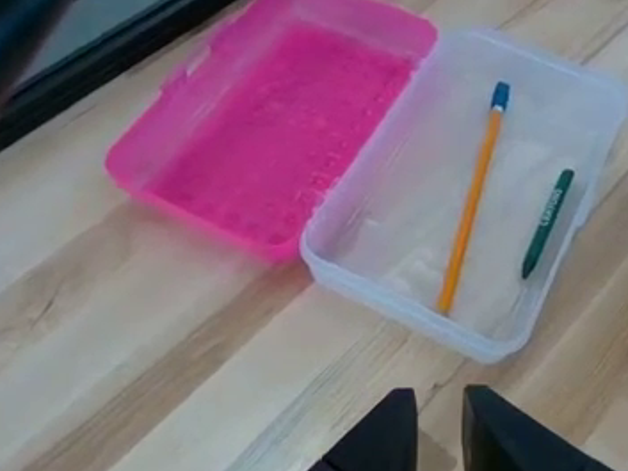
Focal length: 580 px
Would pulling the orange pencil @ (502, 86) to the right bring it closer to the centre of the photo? no
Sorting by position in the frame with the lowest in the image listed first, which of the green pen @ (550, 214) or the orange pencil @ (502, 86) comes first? the green pen
